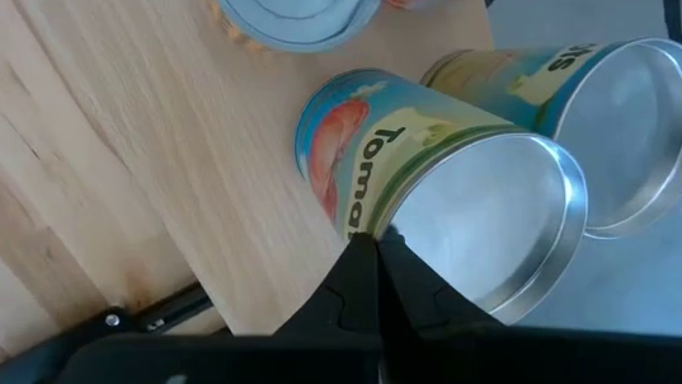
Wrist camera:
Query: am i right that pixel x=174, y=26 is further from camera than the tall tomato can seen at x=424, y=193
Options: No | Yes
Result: Yes
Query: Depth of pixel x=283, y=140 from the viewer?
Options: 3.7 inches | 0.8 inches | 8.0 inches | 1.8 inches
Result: 8.0 inches
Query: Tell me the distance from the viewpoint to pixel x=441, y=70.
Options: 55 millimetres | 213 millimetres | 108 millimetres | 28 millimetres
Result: 213 millimetres
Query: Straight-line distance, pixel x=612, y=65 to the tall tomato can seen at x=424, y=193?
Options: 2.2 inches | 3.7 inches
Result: 3.7 inches
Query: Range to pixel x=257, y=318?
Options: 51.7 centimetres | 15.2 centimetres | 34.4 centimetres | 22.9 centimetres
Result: 22.9 centimetres
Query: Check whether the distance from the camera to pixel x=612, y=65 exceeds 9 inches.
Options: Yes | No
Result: No
